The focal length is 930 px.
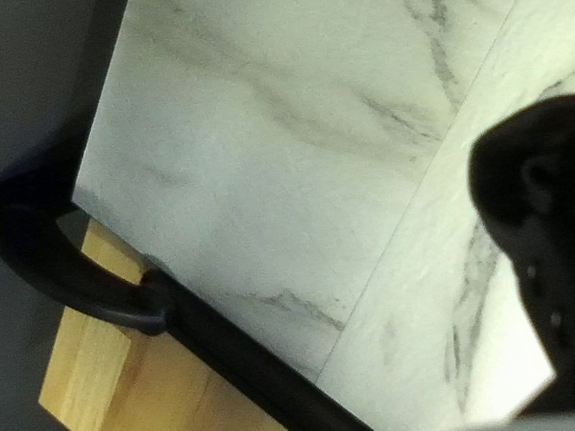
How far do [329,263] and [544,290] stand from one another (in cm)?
26.8

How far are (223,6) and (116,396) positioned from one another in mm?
247

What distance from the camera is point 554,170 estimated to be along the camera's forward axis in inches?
6.07

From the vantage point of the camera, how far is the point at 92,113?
46.5 cm

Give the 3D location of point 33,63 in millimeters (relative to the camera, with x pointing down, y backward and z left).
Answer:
(-71, -434, 120)

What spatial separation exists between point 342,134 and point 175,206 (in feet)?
0.33

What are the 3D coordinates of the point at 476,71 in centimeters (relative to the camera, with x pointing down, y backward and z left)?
(-5.2, -34.3, -6.8)

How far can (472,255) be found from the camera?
370 mm

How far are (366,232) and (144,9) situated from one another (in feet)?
0.46

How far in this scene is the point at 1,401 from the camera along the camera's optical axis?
615 millimetres

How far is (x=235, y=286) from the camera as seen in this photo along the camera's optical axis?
0.44m

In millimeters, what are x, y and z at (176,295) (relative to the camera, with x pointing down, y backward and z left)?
(39, -457, 55)

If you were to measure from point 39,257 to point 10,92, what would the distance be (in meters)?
0.08

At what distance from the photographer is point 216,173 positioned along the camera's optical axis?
42.3cm

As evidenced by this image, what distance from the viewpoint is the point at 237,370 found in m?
0.45

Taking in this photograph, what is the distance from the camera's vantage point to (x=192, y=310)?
0.46 meters

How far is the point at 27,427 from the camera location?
67.7cm
